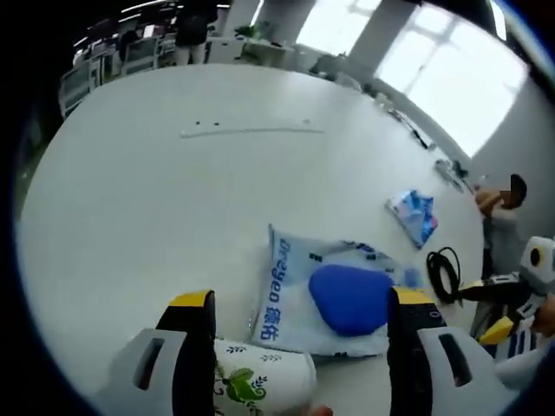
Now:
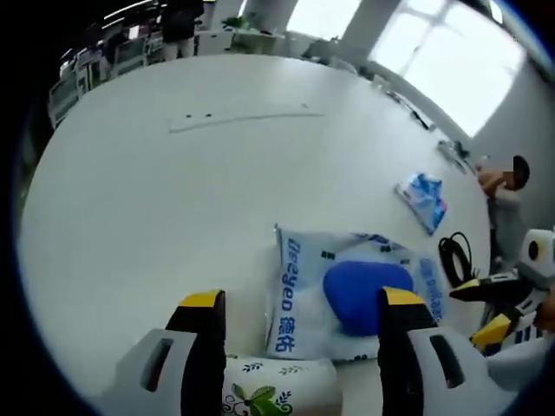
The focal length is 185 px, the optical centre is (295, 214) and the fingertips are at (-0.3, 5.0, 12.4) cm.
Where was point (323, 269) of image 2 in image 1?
[309, 270]
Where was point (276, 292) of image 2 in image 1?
[264, 285]
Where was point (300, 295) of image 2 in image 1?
[287, 290]
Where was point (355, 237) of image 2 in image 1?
[342, 243]
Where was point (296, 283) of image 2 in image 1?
[284, 279]
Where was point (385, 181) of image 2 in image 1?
[378, 196]
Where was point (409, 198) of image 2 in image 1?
[399, 212]
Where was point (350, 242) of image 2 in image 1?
[337, 248]
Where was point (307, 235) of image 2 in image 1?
[297, 238]
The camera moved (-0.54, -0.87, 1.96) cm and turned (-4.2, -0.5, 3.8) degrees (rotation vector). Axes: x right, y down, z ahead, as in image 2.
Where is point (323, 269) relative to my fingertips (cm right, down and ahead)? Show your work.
Match in image 1: (309, 270)
Lens distortion: small
With the camera's turn undone = (309, 270) rotated by (4.2, 0.5, -3.8) degrees = (314, 254)
Disparity in y = 254 - 269 = -15 px
Pixels from centre = 254 - 214 = 40 px
Depth = (focal length * move down - pixels from centre * move ahead) / disparity = (185 * (-0.87) - 40 * 1.96) / (-15) = (-160.95 - 78.4) / (-15) = -239.35 / (-15) = 16.0 cm
Right of the camera ≈ 2.5 cm
Down from the camera ≈ 5.0 cm
Offset = (right, down, depth) - fingertips = (2.5, 5.0, 16.0) - (-0.3, 5.0, 12.4) = (2.8, 0.0, 3.6) cm
If I closed now, would that point be between the fingertips? no
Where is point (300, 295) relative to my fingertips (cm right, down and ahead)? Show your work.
Match in image 1: (287, 290)
Lens distortion: small
With the camera's turn undone = (287, 290) rotated by (4.2, 0.5, -3.8) degrees = (293, 275)
Disparity in y = 275 - 295 = -20 px
Pixels from centre = 275 - 214 = 61 px
Depth = (focal length * move down - pixels from centre * move ahead) / disparity = (185 * (-0.87) - 61 * 1.96) / (-20) = (-160.95 - 119.56) / (-20) = -280.51 / (-20) = 14.0 cm
Right of the camera ≈ 0.4 cm
Down from the camera ≈ 6.6 cm
Offset = (right, down, depth) - fingertips = (0.4, 6.6, 14.0) - (-0.3, 5.0, 12.4) = (0.7, 1.6, 1.6) cm
If I closed now, would that point be between the fingertips? no
